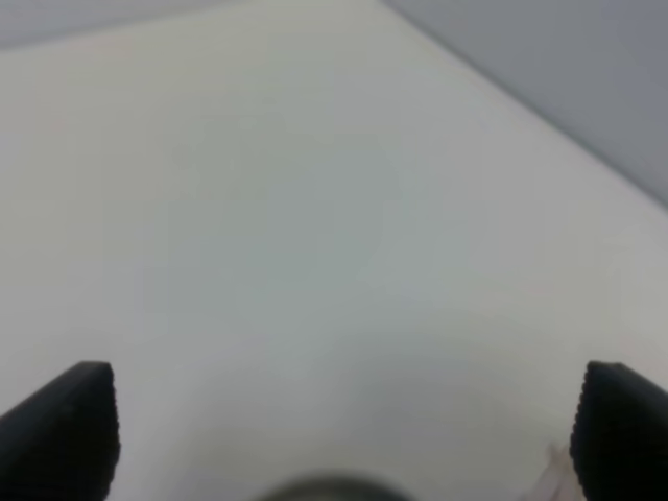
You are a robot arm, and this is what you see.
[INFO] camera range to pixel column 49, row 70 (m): 0.462
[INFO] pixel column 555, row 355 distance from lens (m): 0.297
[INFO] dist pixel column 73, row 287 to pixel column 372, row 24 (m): 0.362
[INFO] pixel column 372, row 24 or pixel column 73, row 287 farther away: pixel column 372, row 24
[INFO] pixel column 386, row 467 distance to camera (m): 0.252
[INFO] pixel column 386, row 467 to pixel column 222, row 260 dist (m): 0.137
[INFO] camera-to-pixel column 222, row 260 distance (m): 0.329
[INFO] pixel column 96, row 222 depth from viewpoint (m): 0.345
